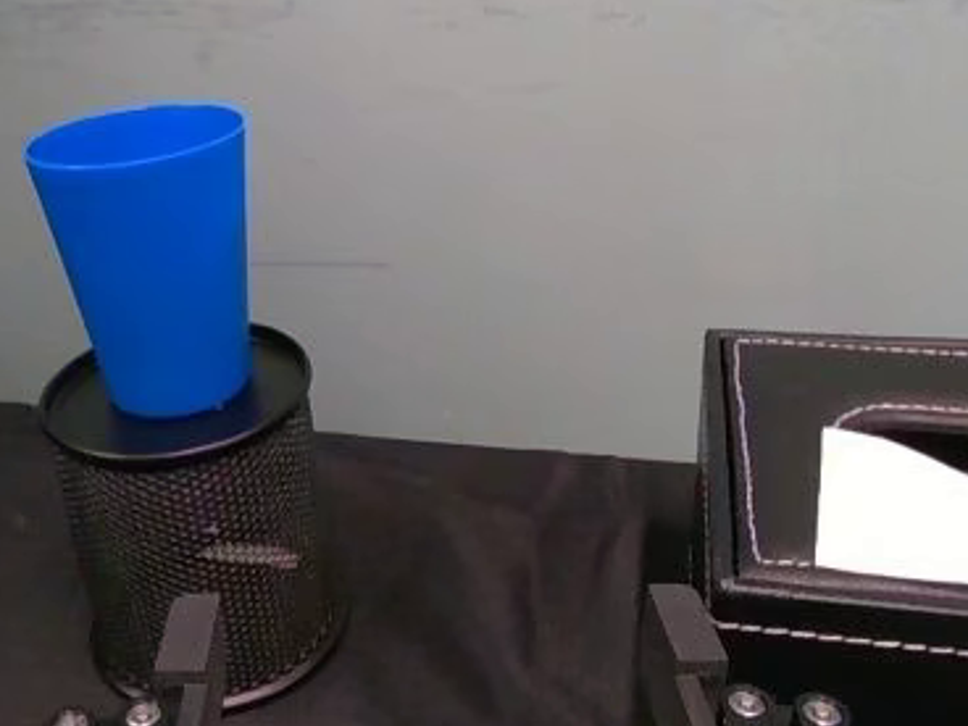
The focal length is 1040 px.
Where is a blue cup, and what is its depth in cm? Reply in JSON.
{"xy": [138, 185], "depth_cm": 26.8}
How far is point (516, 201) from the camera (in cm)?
71.7
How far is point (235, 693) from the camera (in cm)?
32.3
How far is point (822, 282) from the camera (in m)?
0.687
